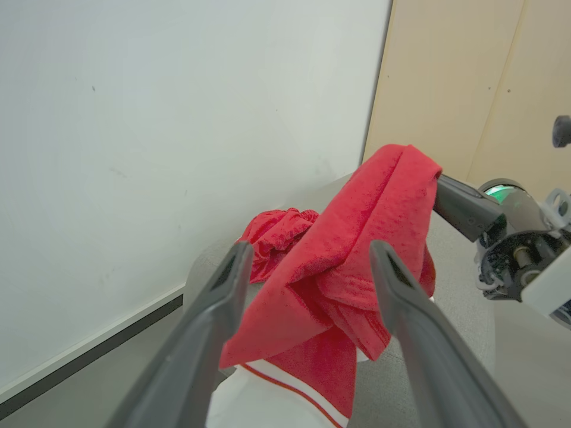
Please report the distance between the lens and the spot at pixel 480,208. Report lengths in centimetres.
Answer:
18.6 centimeters.
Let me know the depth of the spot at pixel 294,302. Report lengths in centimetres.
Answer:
16.0 centimeters.
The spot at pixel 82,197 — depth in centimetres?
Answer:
58.8 centimeters.
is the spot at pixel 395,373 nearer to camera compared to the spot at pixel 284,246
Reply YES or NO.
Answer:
YES.
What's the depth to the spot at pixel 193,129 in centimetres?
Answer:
75.2 centimeters.
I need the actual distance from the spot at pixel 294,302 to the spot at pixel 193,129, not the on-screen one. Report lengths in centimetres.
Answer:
68.9 centimeters.
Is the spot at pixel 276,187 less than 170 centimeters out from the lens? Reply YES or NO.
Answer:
YES.
